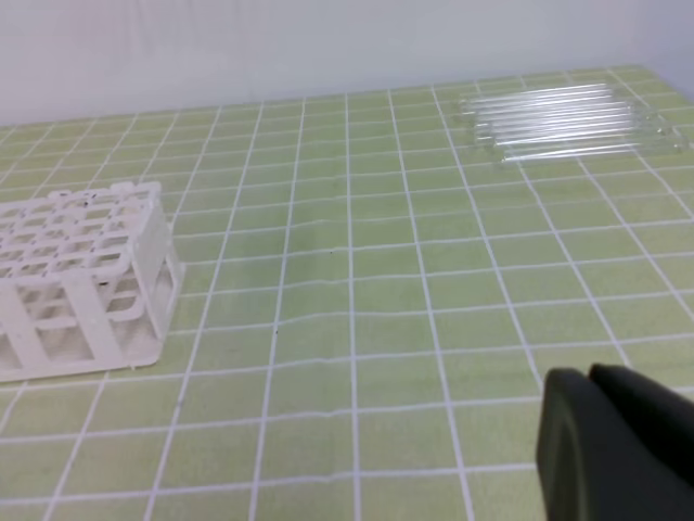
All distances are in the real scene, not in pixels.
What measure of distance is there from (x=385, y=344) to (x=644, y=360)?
135 millimetres

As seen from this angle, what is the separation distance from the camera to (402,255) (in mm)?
449

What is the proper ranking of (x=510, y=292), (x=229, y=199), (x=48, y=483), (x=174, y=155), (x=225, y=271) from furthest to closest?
(x=174, y=155) > (x=229, y=199) > (x=225, y=271) > (x=510, y=292) > (x=48, y=483)

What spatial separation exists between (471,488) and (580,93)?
0.499m

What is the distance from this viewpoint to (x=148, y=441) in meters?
0.329

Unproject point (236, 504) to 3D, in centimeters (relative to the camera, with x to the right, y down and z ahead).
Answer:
(-4.4, 9.9, 29.3)

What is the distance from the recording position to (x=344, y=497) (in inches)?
11.42

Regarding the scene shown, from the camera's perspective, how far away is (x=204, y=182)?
578 mm

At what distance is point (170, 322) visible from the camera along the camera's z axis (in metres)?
0.410

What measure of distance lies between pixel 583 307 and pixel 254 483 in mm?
213

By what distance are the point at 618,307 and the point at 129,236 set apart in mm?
280

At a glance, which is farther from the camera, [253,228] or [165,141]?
[165,141]

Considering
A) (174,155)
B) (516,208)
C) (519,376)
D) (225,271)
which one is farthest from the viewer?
(174,155)

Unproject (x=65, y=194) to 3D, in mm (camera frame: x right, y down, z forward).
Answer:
(-174, -54, 428)

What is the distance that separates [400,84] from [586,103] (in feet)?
0.664

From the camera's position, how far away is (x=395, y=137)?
62.0cm

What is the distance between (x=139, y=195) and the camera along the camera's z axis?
0.420 metres

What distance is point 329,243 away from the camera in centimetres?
47.3

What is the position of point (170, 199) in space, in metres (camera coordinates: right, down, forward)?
(-0.139, -0.067, 0.557)

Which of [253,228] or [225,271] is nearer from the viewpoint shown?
[225,271]

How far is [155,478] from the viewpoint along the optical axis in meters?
0.310

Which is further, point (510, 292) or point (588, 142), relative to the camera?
point (588, 142)

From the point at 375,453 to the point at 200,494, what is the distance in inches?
3.23
